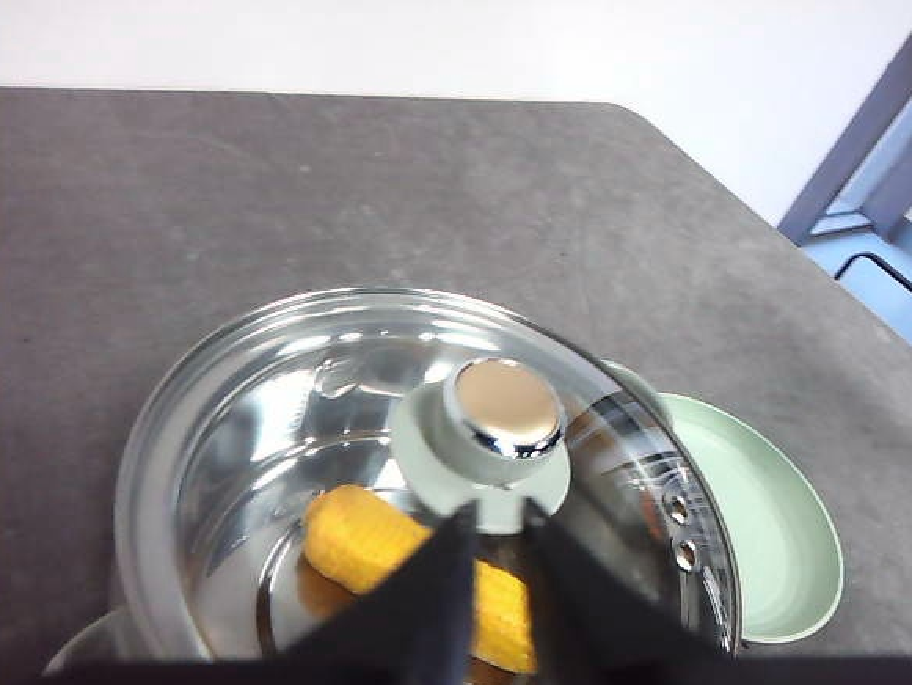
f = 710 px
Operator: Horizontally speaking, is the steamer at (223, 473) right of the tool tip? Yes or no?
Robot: No
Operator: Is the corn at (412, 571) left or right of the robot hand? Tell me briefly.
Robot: My answer: left.
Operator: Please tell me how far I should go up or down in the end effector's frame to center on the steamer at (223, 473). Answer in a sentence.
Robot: Go 2.8 in down.
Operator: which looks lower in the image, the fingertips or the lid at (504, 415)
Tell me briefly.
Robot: The fingertips are lower in the image.
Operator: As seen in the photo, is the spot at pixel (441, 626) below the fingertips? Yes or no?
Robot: Yes.
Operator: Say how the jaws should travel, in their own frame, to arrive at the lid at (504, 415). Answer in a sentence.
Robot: You'd move 0.1 in right, 1.1 in down and 4.4 in forward.
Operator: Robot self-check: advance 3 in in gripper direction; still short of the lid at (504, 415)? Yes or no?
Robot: Yes
